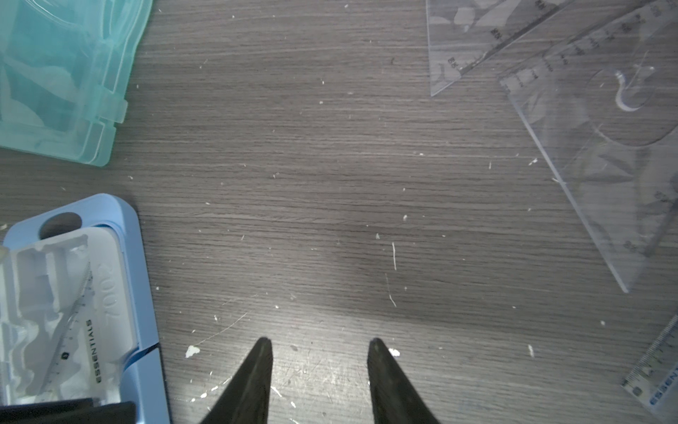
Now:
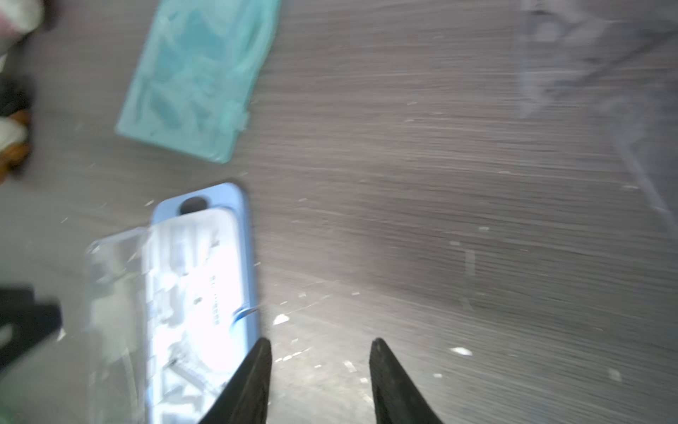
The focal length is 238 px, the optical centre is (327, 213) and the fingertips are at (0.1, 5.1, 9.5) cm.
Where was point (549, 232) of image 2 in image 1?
[466, 214]
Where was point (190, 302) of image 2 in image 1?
[57, 358]
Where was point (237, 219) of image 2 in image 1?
[120, 237]
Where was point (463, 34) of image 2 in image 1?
[371, 3]
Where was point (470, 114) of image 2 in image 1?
[384, 92]
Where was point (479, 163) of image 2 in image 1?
[395, 146]
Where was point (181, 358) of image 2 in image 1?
out of view
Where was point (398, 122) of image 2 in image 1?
[309, 105]
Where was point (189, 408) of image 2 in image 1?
out of view
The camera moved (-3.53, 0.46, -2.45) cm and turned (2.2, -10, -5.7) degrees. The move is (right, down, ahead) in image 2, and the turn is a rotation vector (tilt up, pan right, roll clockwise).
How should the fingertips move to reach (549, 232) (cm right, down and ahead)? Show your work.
In image 1: (466, 214)
Lens distortion: small
With the camera's turn undone = (466, 214) rotated by (-2.2, 10, 5.7) degrees = (528, 242)
Parallax in x = 528 - 549 = -21 px
Pixels from centre = 528 - 327 = 201 px
Depth = (focal length * move right - pixels from centre * move ahead) / parallax = (238 * (-3.53) - 201 * (-2.45)) / (-21) = (-840.14 - (-492.45)) / (-21) = -347.69 / (-21) = 16.6 cm
Right of the camera ~ 15.6 cm
Down from the camera ~ 1.2 cm
Offset = (right, down, depth) - fingertips = (15.6, 1.2, 16.6) - (0.1, 5.1, 9.5) = (15.5, -3.9, 7.1) cm
Would closing now pinch that exact spot? no
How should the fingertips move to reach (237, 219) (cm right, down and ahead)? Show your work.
In image 1: (120, 237)
Lens distortion: small
With the camera's turn undone = (120, 237) rotated by (-2.2, 10, 5.7) degrees = (182, 226)
Parallax in x = 182 - 237 = -55 px
Pixels from centre = 182 - 327 = -145 px
Depth = (focal length * move right - pixels from centre * move ahead) / parallax = (238 * (-3.53) - (-145) * (-2.45)) / (-55) = (-840.14 - 355.25) / (-55) = -1195.39 / (-55) = 21.7 cm
Right of the camera = (x - centre x) * depth / focal length = (237 - 327) * 21.7 / 238 = -8.2 cm
Down from the camera = (y - centre y) * depth / focal length = (219 - 213) * 21.7 / 238 = 0.5 cm
Offset = (right, down, depth) - fingertips = (-8.2, 0.5, 21.7) - (0.1, 5.1, 9.5) = (-8.3, -4.6, 12.2) cm
Would closing now pinch that exact spot? no
